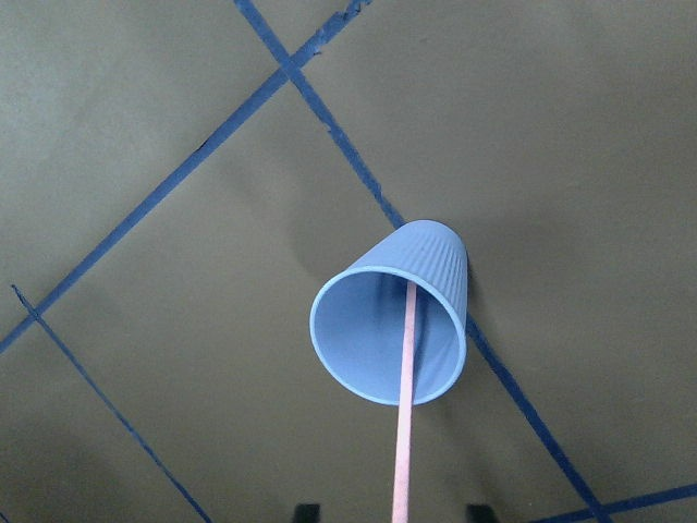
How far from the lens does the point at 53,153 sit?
0.43 metres

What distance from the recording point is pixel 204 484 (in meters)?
0.54

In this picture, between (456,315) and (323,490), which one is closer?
(456,315)

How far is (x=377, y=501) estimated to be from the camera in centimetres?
46.1

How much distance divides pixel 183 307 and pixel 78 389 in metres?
0.21

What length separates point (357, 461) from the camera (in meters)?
0.45

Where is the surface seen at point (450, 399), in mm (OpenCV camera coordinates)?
(77, 108, 389)

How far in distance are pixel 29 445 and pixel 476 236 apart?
63.1 cm

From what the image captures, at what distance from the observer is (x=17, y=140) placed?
440 mm

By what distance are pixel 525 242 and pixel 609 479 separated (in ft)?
0.64

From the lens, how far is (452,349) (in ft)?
0.90

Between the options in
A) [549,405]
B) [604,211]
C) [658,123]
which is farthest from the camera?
[549,405]

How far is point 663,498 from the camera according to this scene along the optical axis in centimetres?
35.7

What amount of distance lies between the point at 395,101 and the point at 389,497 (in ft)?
1.12

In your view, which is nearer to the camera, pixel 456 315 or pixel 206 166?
pixel 456 315

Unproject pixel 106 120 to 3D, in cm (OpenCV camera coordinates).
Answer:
(-19.3, -11.1, 39.9)

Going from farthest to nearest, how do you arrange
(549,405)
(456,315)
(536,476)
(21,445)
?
1. (21,445)
2. (536,476)
3. (549,405)
4. (456,315)

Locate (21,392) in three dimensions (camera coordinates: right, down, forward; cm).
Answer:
(-39.2, 15.8, 59.8)

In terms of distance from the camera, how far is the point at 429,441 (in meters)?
0.41

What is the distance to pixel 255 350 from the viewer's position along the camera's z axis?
0.44m

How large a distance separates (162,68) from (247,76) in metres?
0.07

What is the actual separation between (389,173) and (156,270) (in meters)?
0.23

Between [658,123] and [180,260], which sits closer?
[658,123]
